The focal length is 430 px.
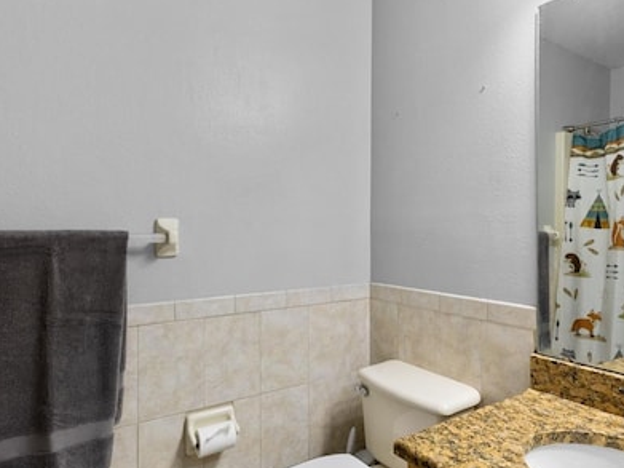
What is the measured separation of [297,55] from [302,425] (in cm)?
141

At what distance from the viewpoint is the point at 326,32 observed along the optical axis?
169 cm

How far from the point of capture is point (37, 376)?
46.0 inches

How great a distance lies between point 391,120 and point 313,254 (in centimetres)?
63

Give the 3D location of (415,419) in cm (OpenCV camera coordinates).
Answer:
(34, 59, 133)

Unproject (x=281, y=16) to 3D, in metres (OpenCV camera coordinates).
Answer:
(-0.10, -0.81, 1.59)

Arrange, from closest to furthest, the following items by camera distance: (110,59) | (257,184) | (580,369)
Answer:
(580,369), (110,59), (257,184)

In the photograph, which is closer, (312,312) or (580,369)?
(580,369)

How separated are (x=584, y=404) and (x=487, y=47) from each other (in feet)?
3.59

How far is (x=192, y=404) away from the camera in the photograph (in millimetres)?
1419

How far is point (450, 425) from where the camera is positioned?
992mm

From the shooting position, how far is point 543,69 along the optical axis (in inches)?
45.9

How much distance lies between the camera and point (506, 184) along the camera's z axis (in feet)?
4.17

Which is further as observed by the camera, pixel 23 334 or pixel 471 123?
pixel 471 123

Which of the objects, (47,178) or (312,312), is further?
(312,312)

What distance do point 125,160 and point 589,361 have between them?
1435 millimetres

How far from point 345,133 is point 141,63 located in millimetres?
777

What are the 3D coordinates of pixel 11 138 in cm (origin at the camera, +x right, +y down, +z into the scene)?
(-78, -25, 120)

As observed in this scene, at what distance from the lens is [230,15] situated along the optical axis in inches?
58.7

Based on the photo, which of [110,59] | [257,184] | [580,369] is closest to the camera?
[580,369]

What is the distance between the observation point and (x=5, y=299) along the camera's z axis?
3.71ft

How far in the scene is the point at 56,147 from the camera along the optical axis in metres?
1.25

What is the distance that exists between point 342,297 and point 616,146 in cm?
108
